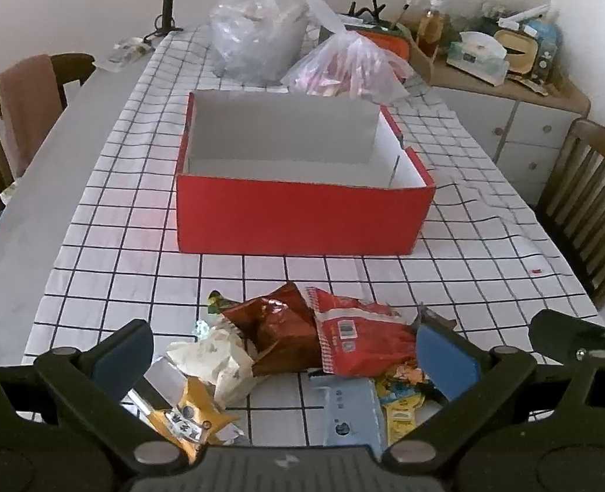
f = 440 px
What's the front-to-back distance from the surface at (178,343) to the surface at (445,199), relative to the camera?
about 0.280 meters
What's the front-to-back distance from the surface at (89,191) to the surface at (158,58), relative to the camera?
about 0.342 meters
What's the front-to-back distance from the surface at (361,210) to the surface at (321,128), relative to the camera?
about 0.159 meters
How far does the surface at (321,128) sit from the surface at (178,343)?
about 0.391 meters
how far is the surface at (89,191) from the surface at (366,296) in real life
about 0.381 meters
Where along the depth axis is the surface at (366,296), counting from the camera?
about 0.476 meters
